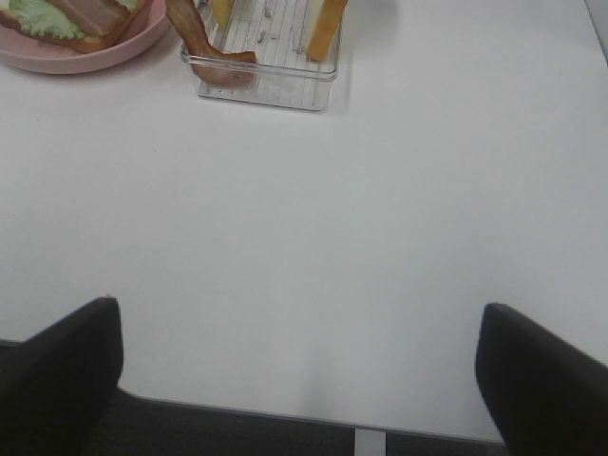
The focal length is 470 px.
**Question:** How far must you still advance to be level with the pink plate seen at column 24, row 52?
Options: 36.5cm | 21.2cm
**Answer:** 36.5cm

**Question:** How far should the end effector advance along its axis to be level with the bacon strip seen at column 96, row 18?
Options: 26.0cm | 37.1cm
**Answer:** 37.1cm

**Question:** What up/down adjustment of the end effector, in its own frame, centers it on the bacon strip seen at column 96, row 18?
Options: up: 8.0cm | down: 8.0cm
**Answer:** up: 8.0cm

**Question:** What side-to-side motion aligns the claw with the bacon strip seen at column 96, row 18?
Options: right: 18.1cm | left: 18.1cm
**Answer:** left: 18.1cm

**Question:** Does reaching the pink plate mean moving the hand left or right?
Options: right | left
**Answer:** left

